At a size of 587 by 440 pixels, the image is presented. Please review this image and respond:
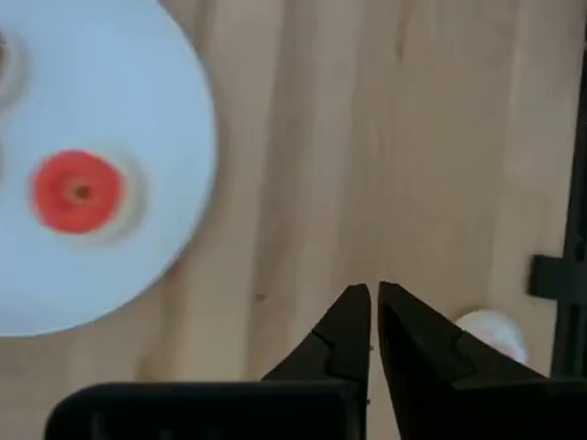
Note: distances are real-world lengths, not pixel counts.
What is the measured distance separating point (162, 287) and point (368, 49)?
186mm

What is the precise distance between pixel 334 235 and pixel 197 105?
104mm

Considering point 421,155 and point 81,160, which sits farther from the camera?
point 421,155

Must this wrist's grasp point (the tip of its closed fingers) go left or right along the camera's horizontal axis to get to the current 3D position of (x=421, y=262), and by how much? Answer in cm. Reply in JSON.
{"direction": "right", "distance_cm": 5.7}

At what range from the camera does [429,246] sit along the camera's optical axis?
0.23 metres

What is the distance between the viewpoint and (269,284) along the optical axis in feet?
0.77

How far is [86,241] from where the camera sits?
22.0cm

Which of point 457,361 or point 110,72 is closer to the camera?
point 457,361

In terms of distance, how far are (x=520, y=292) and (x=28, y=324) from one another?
0.28 metres

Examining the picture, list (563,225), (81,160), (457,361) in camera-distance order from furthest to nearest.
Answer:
1. (563,225)
2. (81,160)
3. (457,361)

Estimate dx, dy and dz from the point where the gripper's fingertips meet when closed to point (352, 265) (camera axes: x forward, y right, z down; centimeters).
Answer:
(12.7, 1.5, 0.7)

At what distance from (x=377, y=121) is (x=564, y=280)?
15.2cm

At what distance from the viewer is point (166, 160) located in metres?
0.22

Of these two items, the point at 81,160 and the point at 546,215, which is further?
the point at 546,215

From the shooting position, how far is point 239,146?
23.6cm

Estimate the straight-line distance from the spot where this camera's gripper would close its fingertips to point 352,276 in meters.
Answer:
0.13

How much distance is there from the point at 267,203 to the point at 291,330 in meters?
0.08

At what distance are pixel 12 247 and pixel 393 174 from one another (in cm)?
21.2

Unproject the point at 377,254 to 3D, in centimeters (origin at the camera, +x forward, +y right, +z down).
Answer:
(23.4, 5.1, 2.1)

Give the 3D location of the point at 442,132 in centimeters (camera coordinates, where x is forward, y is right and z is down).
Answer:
(23.5, 9.1, -5.4)

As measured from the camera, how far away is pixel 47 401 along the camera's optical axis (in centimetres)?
23.6

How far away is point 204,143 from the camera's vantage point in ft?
0.70

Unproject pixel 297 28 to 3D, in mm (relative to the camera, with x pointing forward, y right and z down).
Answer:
(236, 3, -114)

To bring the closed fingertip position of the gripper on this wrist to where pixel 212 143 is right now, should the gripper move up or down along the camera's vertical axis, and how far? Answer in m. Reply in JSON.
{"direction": "up", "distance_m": 0.060}

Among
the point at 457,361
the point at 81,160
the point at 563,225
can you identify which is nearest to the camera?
the point at 457,361

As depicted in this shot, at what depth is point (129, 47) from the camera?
0.22 m

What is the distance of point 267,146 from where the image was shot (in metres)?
0.24
